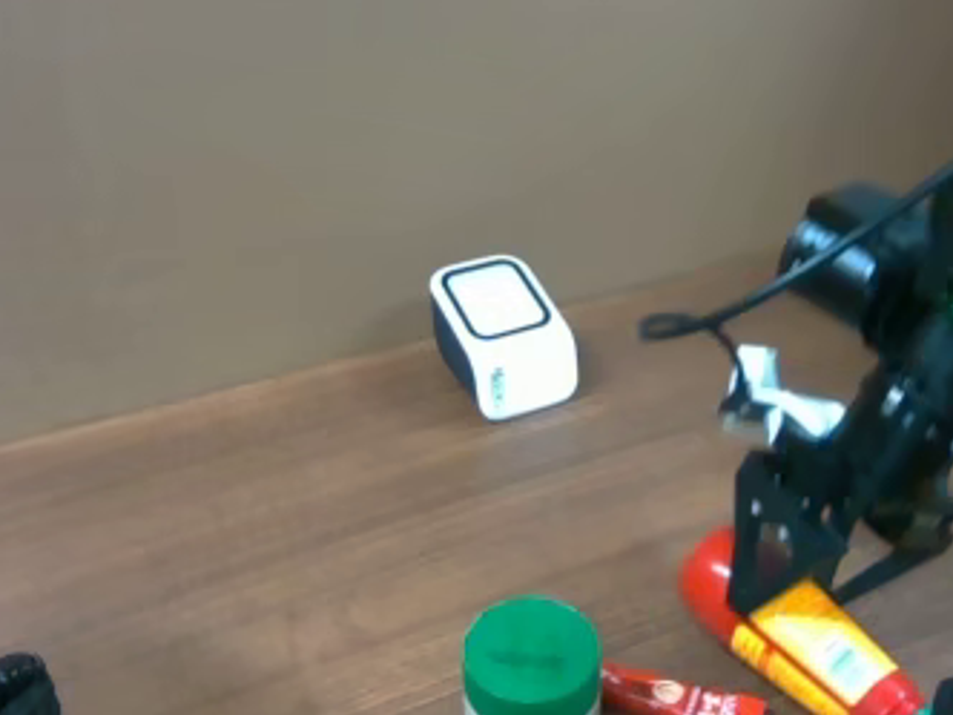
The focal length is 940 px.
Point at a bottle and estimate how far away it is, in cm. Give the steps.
Position in the image: (802, 641)
Edges: (789, 694), (850, 618)
Size in the image = √((850 − 789)² + (694 − 618)²) = 97 px
Actual size ≈ 5.1 cm
Distance from the camera = focal length × actual size ÷ size in the image = 940 × 5.1 ÷ 97 = 49.4 cm
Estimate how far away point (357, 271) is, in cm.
79.7
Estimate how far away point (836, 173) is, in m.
0.975
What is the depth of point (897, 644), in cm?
53.6
